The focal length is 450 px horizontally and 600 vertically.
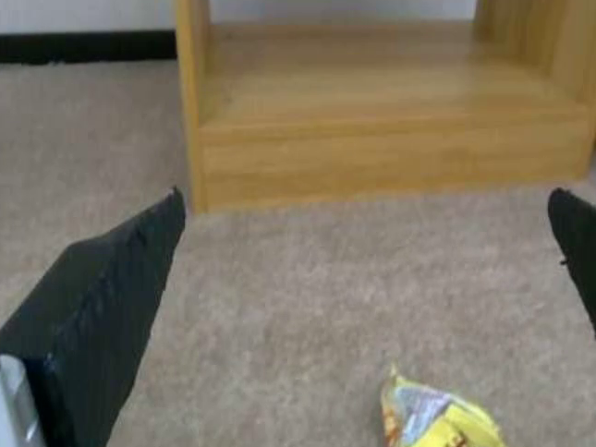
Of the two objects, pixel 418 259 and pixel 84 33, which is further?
pixel 84 33

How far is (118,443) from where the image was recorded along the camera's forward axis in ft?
1.256

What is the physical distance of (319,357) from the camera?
0.433 metres

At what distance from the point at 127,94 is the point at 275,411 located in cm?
64.8

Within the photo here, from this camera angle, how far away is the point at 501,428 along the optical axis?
0.370 meters

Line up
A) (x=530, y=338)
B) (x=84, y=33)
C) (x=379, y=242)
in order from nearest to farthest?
(x=530, y=338) < (x=379, y=242) < (x=84, y=33)

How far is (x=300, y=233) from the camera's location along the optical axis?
22.41 inches

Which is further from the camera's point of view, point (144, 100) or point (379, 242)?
point (144, 100)

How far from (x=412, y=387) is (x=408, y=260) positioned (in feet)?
0.547

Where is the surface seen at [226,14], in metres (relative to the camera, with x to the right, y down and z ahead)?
(-0.159, -0.352, 1.010)

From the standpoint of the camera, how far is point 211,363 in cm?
43.5

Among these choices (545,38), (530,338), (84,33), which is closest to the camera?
(530,338)

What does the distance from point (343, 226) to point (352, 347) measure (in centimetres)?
16.3

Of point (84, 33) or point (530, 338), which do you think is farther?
point (84, 33)

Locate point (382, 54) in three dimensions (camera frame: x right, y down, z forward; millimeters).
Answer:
(143, -214, 746)

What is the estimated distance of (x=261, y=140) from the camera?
57.9 cm

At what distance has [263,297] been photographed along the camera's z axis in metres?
0.493

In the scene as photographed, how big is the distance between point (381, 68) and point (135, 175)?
394mm

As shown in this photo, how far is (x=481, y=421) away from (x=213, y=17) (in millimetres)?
874

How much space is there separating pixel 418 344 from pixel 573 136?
1.295 ft

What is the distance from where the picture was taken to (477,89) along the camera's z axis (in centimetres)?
65.4

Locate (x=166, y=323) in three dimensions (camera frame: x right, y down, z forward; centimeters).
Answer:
(-13.4, 7.7, 47.3)

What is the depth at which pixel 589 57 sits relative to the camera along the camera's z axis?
24.35 inches
